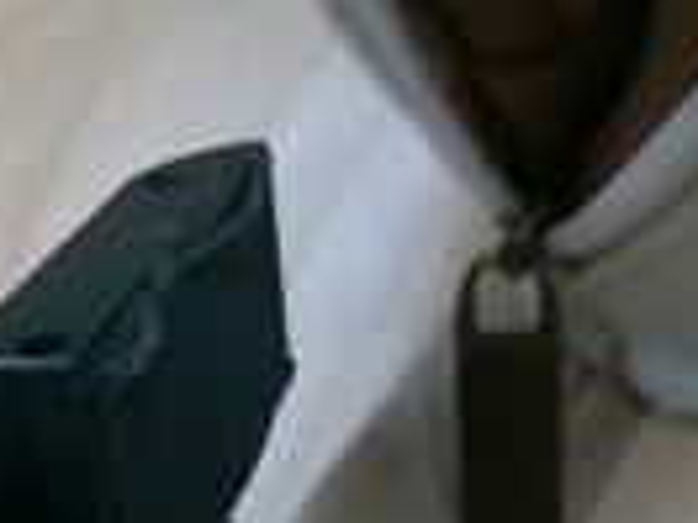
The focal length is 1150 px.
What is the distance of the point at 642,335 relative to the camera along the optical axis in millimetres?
99

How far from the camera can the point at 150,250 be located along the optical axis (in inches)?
3.19

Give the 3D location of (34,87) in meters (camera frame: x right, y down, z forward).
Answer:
(-0.036, -0.021, 0.145)

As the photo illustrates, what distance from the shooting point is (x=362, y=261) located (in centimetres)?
12.6

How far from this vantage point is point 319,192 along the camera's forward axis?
0.131 m

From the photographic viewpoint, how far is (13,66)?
147 millimetres

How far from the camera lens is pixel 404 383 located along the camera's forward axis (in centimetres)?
11.9

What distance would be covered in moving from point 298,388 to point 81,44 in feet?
0.178

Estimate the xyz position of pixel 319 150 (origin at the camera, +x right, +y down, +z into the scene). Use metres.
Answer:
(-0.003, -0.013, 0.134)

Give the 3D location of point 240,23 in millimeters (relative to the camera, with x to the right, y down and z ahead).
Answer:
(-12, -29, 145)

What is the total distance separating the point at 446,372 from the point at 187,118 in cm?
4.5

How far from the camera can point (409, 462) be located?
4.53 inches

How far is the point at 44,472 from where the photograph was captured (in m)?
0.070

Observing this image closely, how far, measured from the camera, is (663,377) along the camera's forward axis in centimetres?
10.8
